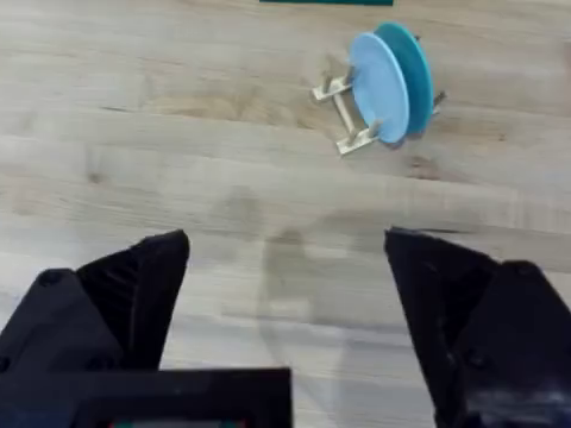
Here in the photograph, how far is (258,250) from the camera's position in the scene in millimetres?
502

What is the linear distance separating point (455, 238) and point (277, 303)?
21.7 centimetres

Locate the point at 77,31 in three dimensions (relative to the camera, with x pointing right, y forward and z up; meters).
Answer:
(-0.250, 0.519, 0.220)

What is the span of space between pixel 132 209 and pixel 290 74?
9.64 inches

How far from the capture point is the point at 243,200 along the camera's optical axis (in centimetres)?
50.5

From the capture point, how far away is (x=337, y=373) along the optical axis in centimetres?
49.3

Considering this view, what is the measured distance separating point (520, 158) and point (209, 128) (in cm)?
36.4

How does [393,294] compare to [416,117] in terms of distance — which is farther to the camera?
[393,294]

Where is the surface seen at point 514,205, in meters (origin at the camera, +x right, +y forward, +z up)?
(0.264, 0.503, 0.010)

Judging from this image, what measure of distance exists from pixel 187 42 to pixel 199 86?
0.184 ft

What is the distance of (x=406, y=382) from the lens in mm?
492

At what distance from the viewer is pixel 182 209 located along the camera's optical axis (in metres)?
0.51

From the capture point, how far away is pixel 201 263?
1.645 feet

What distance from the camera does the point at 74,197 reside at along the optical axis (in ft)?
1.66

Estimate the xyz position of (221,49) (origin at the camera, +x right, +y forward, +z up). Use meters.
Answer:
(-0.076, 0.516, 0.197)

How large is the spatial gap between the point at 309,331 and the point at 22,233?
35.2cm

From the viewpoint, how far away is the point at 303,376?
0.49 meters

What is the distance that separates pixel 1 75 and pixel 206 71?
24.6 centimetres

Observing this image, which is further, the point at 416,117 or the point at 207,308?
the point at 207,308

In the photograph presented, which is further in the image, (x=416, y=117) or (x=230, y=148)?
(x=230, y=148)

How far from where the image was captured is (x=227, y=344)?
0.50 m
